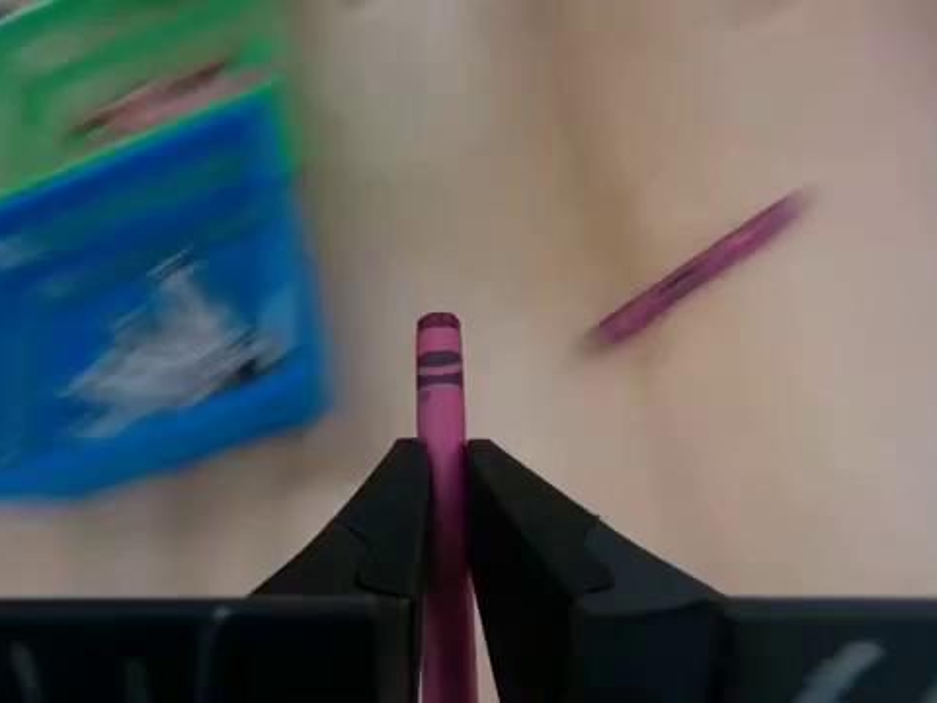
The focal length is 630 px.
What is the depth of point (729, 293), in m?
0.212
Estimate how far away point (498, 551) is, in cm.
8.4
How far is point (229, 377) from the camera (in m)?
0.226
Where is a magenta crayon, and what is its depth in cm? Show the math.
Location: (762, 227)
Opposite edges: (597, 341), (803, 200)
Size in pixels = √((803 − 597)² + (341 − 200)²) = 250 px
True size ≈ 8.9 cm
Distance = focal length × true size / size in pixels = 630 × 8.9 / 250 = 22.4 cm
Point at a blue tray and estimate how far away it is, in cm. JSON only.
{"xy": [20, 286], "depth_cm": 25.7}
